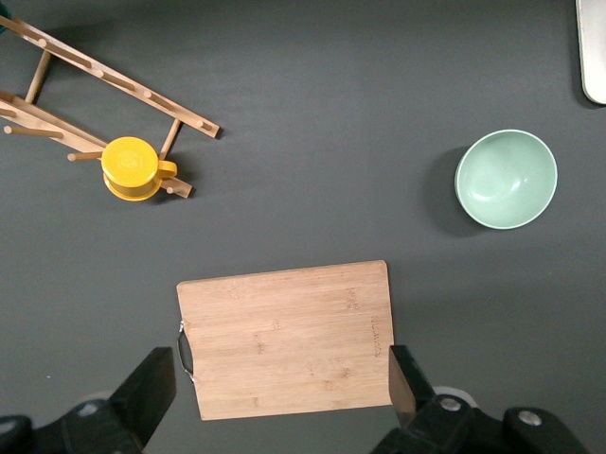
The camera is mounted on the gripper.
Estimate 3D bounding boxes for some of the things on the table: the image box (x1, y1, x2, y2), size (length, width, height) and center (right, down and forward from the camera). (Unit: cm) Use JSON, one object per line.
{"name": "mint green bowl", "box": [455, 130, 558, 230], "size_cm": [12.8, 12.8, 4.8], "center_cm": [28.6, -6.7, 52.3]}

